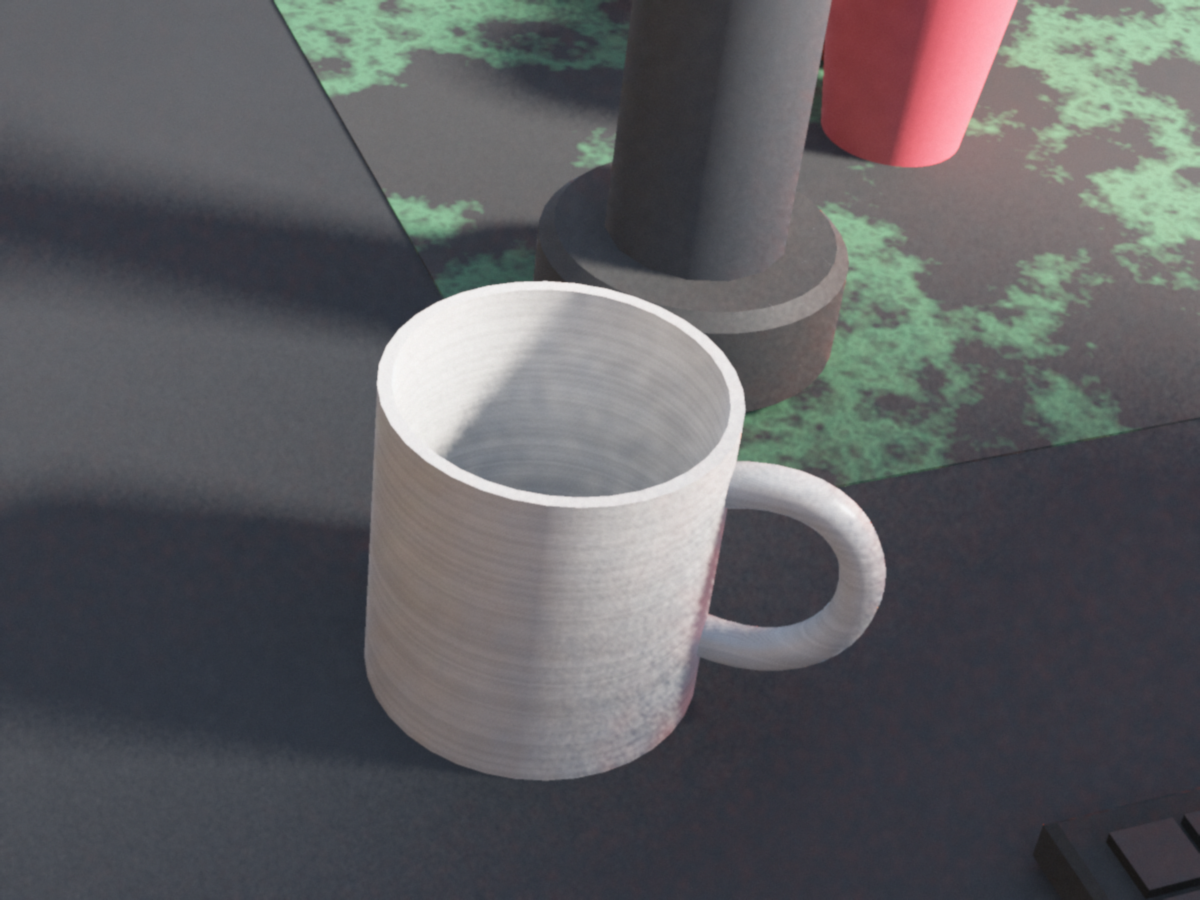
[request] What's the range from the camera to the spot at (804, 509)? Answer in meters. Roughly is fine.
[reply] 0.45
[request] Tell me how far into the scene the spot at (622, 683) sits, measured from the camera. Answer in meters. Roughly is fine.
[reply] 0.46
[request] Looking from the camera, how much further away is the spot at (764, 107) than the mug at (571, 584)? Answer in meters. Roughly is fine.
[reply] 0.10
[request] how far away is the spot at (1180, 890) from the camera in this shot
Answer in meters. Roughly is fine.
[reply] 0.45
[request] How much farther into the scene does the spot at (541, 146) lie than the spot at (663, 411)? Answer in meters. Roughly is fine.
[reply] 0.19
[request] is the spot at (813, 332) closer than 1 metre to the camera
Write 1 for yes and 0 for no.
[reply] 1
